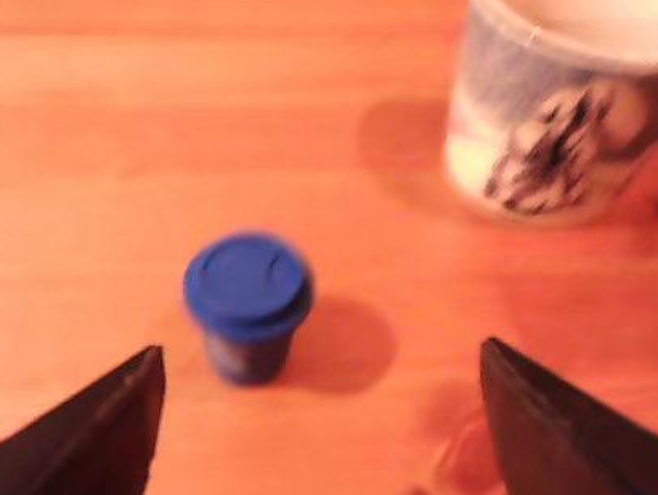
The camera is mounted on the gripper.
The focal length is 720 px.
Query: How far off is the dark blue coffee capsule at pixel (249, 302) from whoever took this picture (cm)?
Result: Looks like 17.7 centimetres.
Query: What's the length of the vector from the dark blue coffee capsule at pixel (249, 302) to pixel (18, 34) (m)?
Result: Approximately 0.194 metres.
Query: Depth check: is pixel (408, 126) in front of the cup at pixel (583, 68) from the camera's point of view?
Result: no
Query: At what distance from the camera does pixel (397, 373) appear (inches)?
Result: Maybe 8.4 inches.
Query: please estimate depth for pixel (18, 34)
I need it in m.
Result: I'd say 0.296 metres.
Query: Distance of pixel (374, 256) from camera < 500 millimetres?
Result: yes
